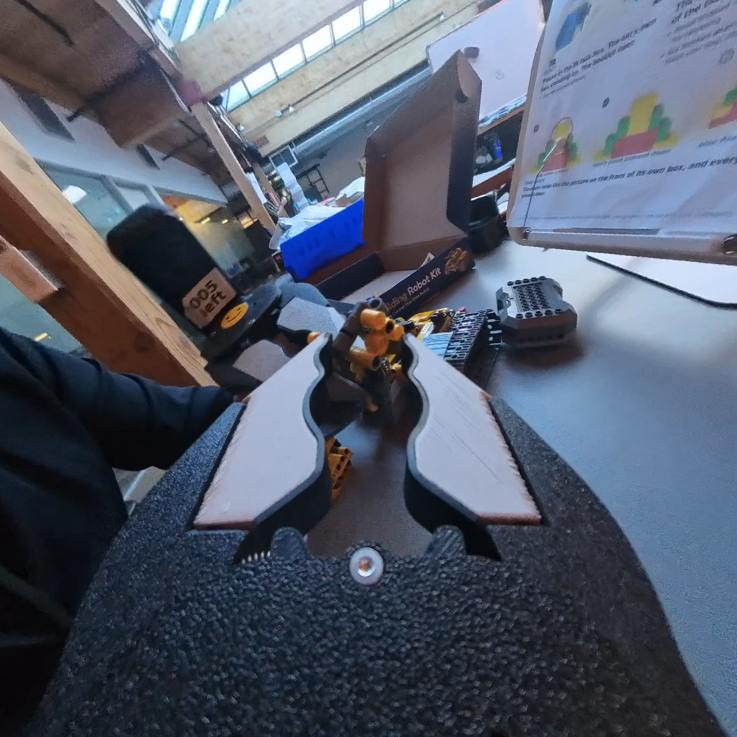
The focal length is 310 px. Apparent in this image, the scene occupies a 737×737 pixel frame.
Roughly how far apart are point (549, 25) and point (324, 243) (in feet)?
1.91

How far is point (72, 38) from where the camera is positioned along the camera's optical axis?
319.1cm

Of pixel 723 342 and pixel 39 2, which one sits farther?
pixel 39 2

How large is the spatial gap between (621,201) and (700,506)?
24.4cm

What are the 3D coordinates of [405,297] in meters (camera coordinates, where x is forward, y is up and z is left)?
(0.496, 0.114, -0.059)

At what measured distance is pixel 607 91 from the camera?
274mm

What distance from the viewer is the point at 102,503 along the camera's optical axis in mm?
322

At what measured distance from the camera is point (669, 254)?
9.20 inches

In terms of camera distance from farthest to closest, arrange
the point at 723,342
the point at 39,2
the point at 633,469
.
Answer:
1. the point at 39,2
2. the point at 723,342
3. the point at 633,469

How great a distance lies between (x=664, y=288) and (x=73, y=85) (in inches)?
238.98

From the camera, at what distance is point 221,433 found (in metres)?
0.08

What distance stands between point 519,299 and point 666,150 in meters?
0.14

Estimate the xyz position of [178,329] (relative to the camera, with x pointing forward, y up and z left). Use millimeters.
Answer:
(1056, 134, 650)

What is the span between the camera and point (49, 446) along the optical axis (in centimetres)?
29.7

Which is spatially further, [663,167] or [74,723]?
[663,167]

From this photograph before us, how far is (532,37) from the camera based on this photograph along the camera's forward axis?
233.1 centimetres

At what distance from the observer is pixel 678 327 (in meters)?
0.25

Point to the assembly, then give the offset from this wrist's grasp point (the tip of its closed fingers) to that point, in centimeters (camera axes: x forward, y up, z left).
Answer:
(369, 343), offset (-2.8, -0.4, -0.1)
